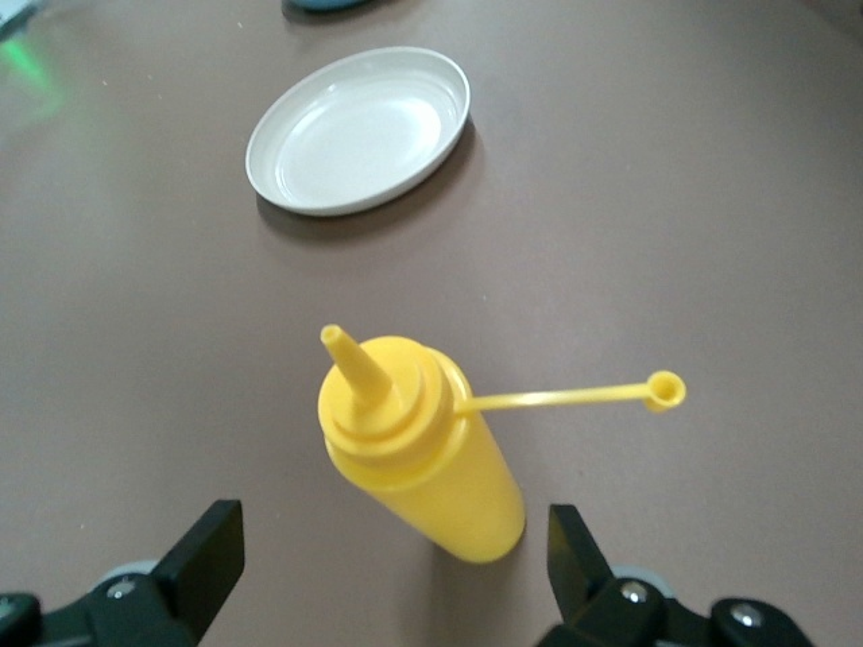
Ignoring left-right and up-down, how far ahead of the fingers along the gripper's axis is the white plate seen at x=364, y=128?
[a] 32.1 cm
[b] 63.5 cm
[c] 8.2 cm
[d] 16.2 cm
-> [a]
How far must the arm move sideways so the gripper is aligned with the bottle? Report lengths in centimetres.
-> Right: 0.9 cm
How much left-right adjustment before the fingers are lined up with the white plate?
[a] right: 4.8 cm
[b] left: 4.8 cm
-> [b]
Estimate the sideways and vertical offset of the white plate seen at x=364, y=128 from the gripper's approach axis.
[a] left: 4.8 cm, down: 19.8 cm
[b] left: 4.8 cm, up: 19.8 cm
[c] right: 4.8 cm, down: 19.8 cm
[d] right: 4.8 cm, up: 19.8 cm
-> [b]
